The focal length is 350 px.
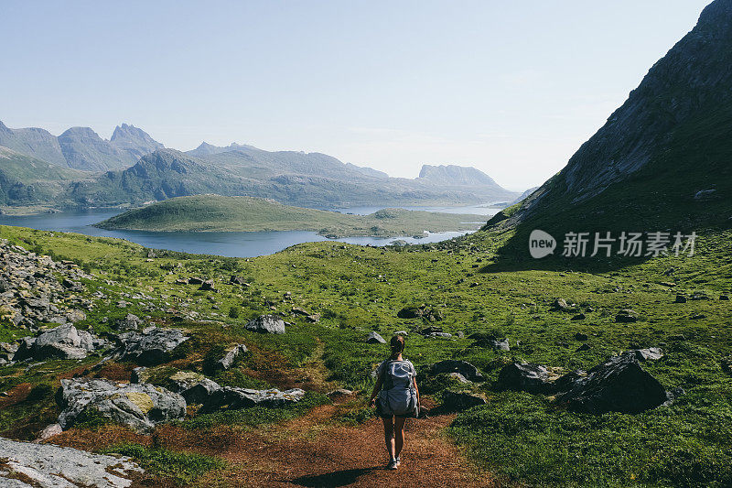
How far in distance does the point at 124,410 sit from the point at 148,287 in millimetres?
35322

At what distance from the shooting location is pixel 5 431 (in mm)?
16031

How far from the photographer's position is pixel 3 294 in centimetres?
3058

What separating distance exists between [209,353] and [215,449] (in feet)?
37.8

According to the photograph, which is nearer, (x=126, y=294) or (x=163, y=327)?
(x=163, y=327)

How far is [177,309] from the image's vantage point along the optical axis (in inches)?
1548

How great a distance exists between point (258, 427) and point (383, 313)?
31.9 metres

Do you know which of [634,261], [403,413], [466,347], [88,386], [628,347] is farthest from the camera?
[634,261]

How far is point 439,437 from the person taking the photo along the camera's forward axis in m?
15.1

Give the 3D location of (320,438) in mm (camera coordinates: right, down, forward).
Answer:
(-1958, 8388, 15336)

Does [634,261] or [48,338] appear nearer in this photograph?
[48,338]

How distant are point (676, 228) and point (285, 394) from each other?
78.0 meters

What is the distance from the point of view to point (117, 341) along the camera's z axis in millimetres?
29453

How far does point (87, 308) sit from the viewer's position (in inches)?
1325

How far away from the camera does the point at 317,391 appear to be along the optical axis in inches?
899

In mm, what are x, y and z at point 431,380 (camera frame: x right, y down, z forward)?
(3954, 8241, 21438)

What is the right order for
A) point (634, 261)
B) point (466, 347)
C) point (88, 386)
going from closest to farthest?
point (88, 386) → point (466, 347) → point (634, 261)

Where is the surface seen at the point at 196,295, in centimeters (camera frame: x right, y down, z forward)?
(-2237, 675, 4675)

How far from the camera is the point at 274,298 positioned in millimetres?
50500

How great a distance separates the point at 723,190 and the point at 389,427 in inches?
3656

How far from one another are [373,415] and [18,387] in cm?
2143

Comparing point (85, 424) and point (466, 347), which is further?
point (466, 347)

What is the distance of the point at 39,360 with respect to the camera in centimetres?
2595
